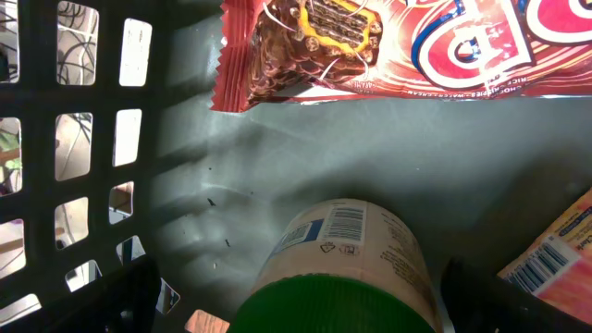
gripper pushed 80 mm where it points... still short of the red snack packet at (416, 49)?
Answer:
Nope.
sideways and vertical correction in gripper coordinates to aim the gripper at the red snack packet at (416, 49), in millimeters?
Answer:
right 41 and up 63
